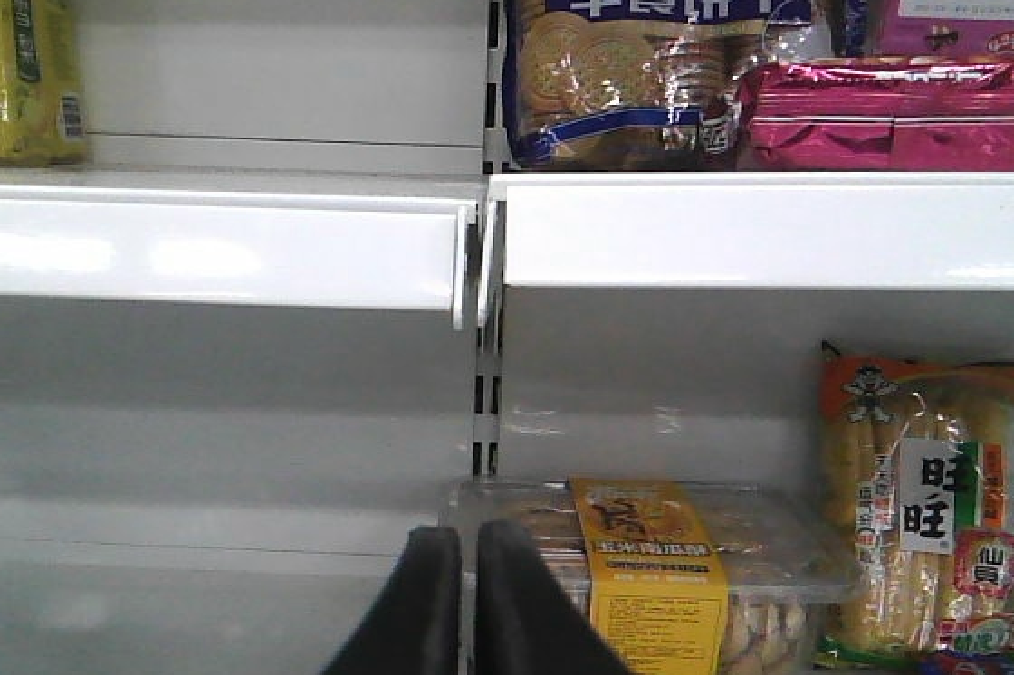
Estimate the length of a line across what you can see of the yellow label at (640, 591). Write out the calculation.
True size ≈ 7.4 cm
Endpoints: (588, 599), (726, 580)
Size in the image = √((726 − 588)² + (599 − 580)²) = 139 px
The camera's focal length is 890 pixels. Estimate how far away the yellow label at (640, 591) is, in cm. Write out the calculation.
Distance from the camera = focal length × true size / size in the image = 890 × 7.4 / 139 = 47.4 cm
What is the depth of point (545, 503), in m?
0.582
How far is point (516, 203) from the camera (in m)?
0.246
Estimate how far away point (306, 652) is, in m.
0.573
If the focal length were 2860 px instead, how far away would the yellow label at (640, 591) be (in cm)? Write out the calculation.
Distance from the camera = focal length × true size / size in the image = 2860 × 7.4 / 139 = 152.3 cm
